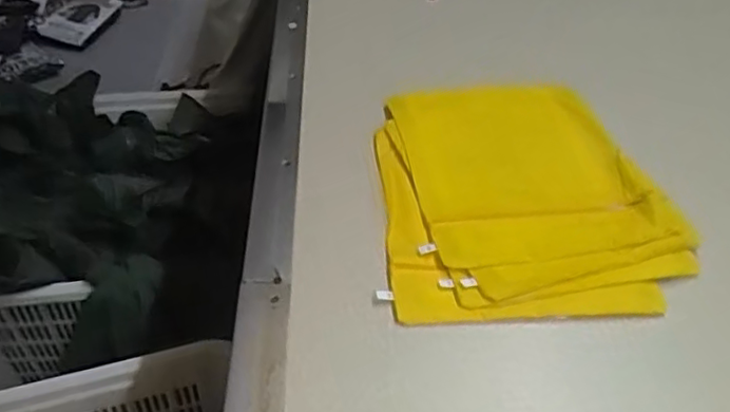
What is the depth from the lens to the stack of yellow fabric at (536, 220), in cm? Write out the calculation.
Edge pixels: (386, 236), (697, 236)
True span across the line of sight ≈ 35.3 cm
Span in the image = 697 - 386 = 311 px
Focal length ≈ 670 px
Depth = focal length · true span / span in the image = 670 · 35.3 / 311 = 76.0 cm
